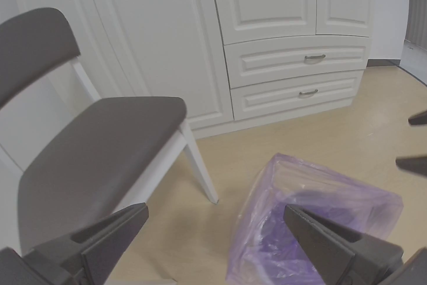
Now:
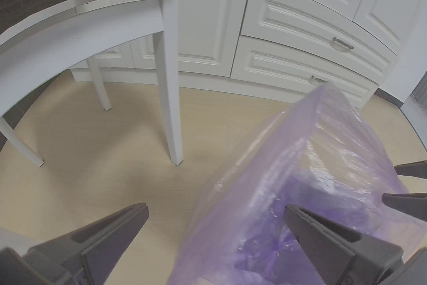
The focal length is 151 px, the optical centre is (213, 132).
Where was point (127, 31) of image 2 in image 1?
[171, 156]
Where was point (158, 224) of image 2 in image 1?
[215, 249]
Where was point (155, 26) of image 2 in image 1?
[182, 145]
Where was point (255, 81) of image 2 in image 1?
[255, 115]
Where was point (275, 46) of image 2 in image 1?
[260, 85]
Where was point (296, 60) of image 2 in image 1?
[281, 87]
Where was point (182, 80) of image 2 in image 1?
[197, 134]
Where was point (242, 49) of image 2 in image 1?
[236, 98]
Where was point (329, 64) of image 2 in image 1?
[310, 77]
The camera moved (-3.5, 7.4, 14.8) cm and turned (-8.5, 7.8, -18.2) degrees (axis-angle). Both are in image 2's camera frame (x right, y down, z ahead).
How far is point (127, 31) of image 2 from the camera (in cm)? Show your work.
In image 1: (171, 156)
Lens distortion: too large to triangulate
Estimated depth ≈ 12.1 cm
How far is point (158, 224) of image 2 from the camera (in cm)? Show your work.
In image 1: (215, 249)
Lens distortion: too large to triangulate
Estimated depth ≈ 31.7 cm
